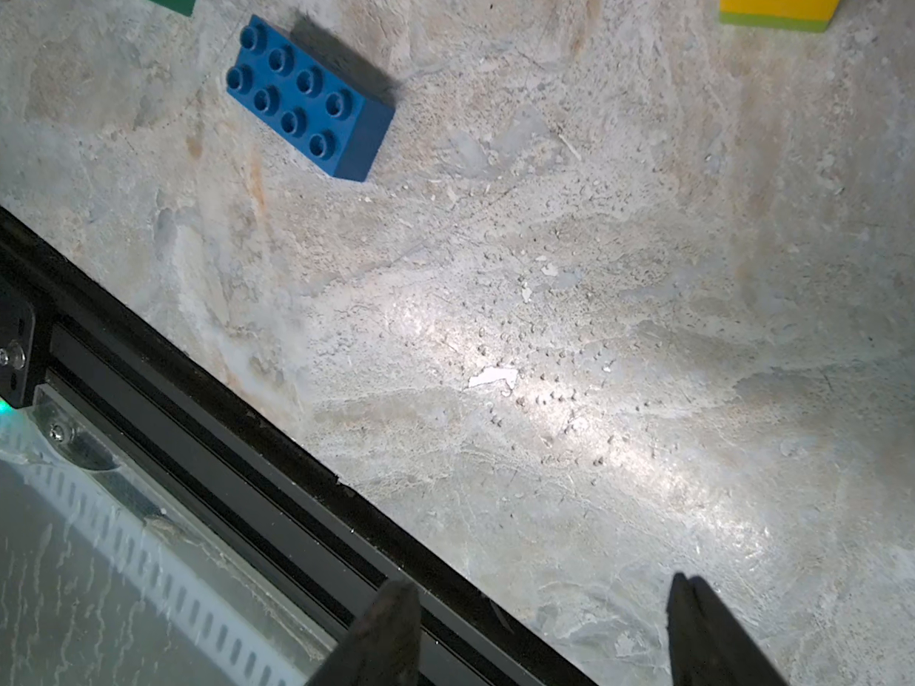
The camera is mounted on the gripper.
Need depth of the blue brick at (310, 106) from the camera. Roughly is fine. Maybe 0.19 m.
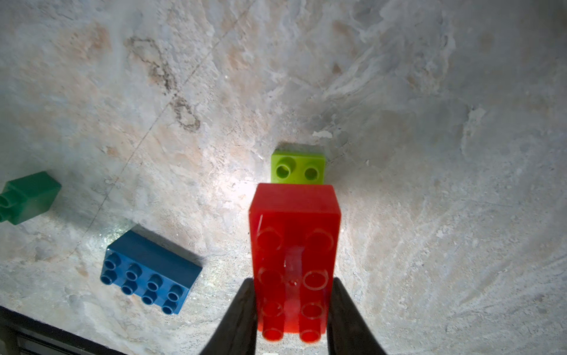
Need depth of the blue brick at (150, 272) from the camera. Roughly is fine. Maybe 0.14 m.
